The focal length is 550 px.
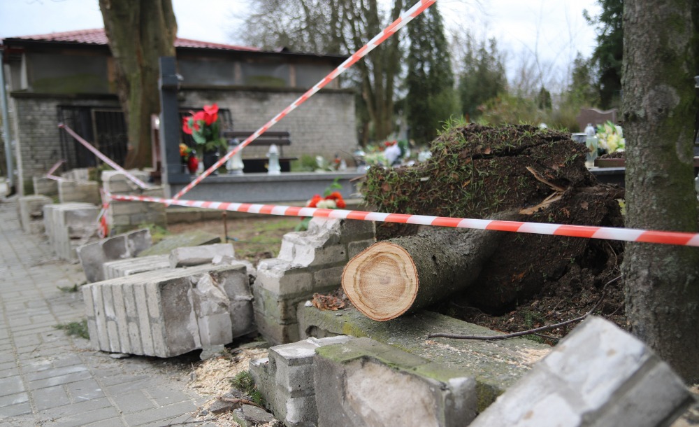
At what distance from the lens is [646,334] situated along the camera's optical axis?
2.26 metres

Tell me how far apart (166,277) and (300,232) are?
40.0 inches

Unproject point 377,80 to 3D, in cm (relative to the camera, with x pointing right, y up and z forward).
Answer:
(120, 564, 2339)

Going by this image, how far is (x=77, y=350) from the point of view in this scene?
434 centimetres

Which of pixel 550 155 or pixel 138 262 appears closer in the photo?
pixel 550 155

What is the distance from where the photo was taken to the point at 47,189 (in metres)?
14.6

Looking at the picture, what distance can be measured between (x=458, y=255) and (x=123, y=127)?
50.8 feet

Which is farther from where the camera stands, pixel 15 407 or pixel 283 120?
pixel 283 120

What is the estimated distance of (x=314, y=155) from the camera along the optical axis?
18.5 meters

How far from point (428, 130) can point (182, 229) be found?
2049 centimetres

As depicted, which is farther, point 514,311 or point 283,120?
point 283,120

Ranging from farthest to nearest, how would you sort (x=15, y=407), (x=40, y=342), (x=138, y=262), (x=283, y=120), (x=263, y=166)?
(x=283, y=120) → (x=263, y=166) → (x=138, y=262) → (x=40, y=342) → (x=15, y=407)

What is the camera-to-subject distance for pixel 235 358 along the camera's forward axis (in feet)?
12.5

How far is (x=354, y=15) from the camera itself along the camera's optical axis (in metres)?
22.2

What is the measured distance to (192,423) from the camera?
2.94m

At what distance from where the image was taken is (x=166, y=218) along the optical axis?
873 cm

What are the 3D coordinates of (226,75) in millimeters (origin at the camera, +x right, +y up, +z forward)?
(-3974, 4425, 17703)

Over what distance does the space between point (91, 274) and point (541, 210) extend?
5.23 meters

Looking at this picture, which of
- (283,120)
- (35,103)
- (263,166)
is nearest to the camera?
(263,166)

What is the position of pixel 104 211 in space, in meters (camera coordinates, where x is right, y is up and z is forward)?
(-3.47, 0.02, 7.79)

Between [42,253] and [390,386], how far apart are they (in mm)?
9041

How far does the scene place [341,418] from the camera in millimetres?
2299

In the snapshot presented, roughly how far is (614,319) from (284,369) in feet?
5.65
